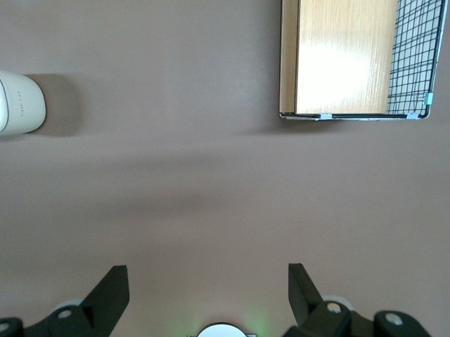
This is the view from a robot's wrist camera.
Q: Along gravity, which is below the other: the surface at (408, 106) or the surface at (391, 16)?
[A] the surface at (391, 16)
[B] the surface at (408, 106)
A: [A] the surface at (391, 16)
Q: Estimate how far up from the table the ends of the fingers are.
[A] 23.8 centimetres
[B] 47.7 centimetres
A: [B] 47.7 centimetres
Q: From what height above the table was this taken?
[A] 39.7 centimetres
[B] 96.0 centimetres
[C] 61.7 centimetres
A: [C] 61.7 centimetres
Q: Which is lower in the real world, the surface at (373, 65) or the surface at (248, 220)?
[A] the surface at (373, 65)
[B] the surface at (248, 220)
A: [B] the surface at (248, 220)
